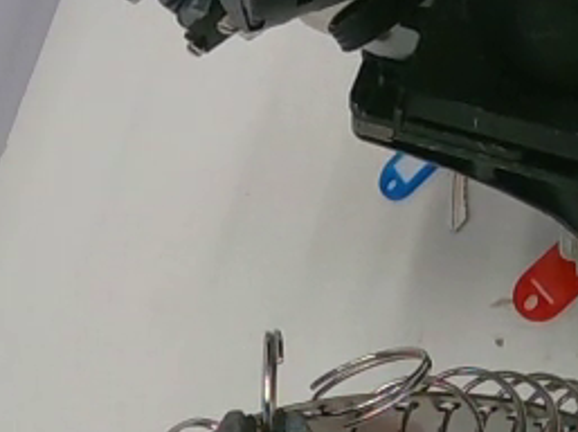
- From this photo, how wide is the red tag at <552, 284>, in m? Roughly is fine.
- Around 0.03 metres
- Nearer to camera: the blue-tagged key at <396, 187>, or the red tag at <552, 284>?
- The red tag
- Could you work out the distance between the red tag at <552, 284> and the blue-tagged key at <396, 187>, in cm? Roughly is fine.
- Around 9 centimetres
